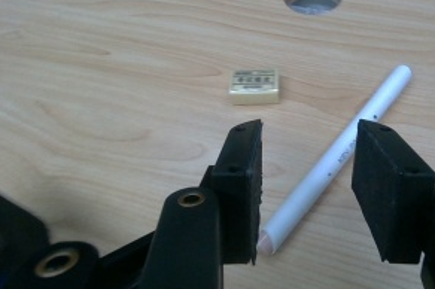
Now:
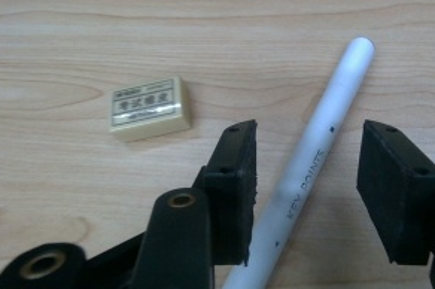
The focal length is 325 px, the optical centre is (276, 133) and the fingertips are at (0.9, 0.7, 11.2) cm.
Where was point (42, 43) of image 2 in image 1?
[184, 36]
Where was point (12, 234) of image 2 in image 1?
[154, 146]
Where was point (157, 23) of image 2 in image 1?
[263, 35]
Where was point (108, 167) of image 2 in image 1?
[220, 117]
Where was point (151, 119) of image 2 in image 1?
[256, 92]
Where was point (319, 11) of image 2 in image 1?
[377, 46]
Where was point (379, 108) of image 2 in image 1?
[408, 113]
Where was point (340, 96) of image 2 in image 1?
[382, 101]
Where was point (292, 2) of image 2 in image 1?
[359, 37]
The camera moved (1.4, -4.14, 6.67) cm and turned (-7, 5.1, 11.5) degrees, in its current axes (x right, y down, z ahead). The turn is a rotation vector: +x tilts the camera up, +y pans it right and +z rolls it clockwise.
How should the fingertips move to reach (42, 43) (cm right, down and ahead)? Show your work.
Same point in image 1: (184, 36)
Lens distortion: small
With the camera's turn undone = (184, 36) rotated by (7, -5.1, -11.5) degrees = (124, 12)
Shift in x = 124 − 42 = 82 px
Pixels from centre = 124 − 276 = -152 px
Depth = (focal length × move right − pixels from centre × move ahead) / shift = (325 × 1.4 − (-152) × 6.67) / 82 = (455 − (-1013.84)) / 82 = 1468.84 / 82 = 17.9 cm
Right of the camera ≈ -13.1 cm
Down from the camera ≈ -5.0 cm
Offset = (right, down, depth) − fingertips = (-13.1, -5.0, 17.9) − (0.9, 0.7, 11.2) = (-14.0, -5.7, 6.7) cm
Between the fingers? no
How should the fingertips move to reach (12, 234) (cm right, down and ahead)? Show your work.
Same point in image 1: (154, 146)
Lens distortion: small
With the camera's turn undone = (154, 146) rotated by (7, -5.1, -11.5) degrees = (121, 134)
Shift in x = 121 − 12 = 109 px
Pixels from centre = 121 − 276 = -155 px
Depth = (focal length × move right − pixels from centre × move ahead) / shift = (325 × 1.4 − (-155) × 6.67) / 109 = (455 − (-1033.85)) / 109 = 1488.85 / 109 = 13.7 cm
Right of the camera ≈ -11.3 cm
Down from the camera ≈ 4.3 cm
Offset = (right, down, depth) − fingertips = (-11.3, 4.3, 13.7) − (0.9, 0.7, 11.2) = (-12.2, 3.6, 2.5) cm
Between the fingers? no
